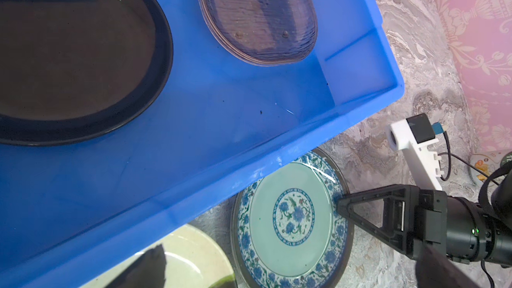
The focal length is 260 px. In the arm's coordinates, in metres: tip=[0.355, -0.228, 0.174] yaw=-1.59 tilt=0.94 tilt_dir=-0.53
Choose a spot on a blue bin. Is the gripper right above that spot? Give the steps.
Blue bin: at (35, 218)
Going straight down, the gripper lands at: (187, 230)
Error right in the picture ~ -0.094 m
Error up in the picture ~ 0.011 m
Picture right, in the arm's axes = (cos(yaw), sin(yaw)) = (cos(-1.59), sin(-1.59)) = (-0.019, -1.000)
Picture up, in the arm's axes = (-sin(yaw), cos(yaw)) = (1.000, -0.019)
Move = error right * picture right + error up * picture up = -0.094 * (-0.019, -1.000) + 0.011 * (1.000, -0.019) = (0.013, 0.094) m
Target = tip + move = (0.355, -0.228) + (0.013, 0.094) = (0.368, -0.134) m
Length of the move = sqrt(0.013**2 + 0.094**2) = 0.095 m
Lined up (within 0.02 m)? 0.095 >= 0.02, so no
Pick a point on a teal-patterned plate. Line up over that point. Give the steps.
Teal-patterned plate: at (292, 237)
Going straight down, the gripper lands at: (187, 230)
Error right in the picture ~ 0.111 m
Error up in the picture ~ -0.013 m
Picture right, in the arm's axes = (cos(yaw), sin(yaw)) = (cos(-1.59), sin(-1.59)) = (-0.019, -1.000)
Picture up, in the arm's axes = (-sin(yaw), cos(yaw)) = (1.000, -0.019)
Move = error right * picture right + error up * picture up = 0.111 * (-0.019, -1.000) + (-0.013) * (1.000, -0.019) = (-0.015, -0.111) m
Target = tip + move = (0.355, -0.228) + (-0.015, -0.111) = (0.340, -0.339) m
Length of the move = sqrt((-0.015)**2 + (-0.111)**2) = 0.112 m
Lined up before moving (within 0.02 m)? 0.112 >= 0.02, so no
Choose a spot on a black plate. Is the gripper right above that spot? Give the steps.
Black plate: at (48, 39)
Going straight down, the gripper lands at: (187, 230)
Error right in the picture ~ -0.108 m
Error up in the picture ~ 0.121 m
Picture right, in the arm's axes = (cos(yaw), sin(yaw)) = (cos(-1.59), sin(-1.59)) = (-0.019, -1.000)
Picture up, in the arm's axes = (-sin(yaw), cos(yaw)) = (1.000, -0.019)
Move = error right * picture right + error up * picture up = -0.108 * (-0.019, -1.000) + 0.121 * (1.000, -0.019) = (0.123, 0.106) m
Target = tip + move = (0.355, -0.228) + (0.123, 0.106) = (0.478, -0.122) m
Length of the move = sqrt(0.123**2 + 0.106**2) = 0.162 m
Lined up (within 0.02 m)? 0.162 >= 0.02, so no
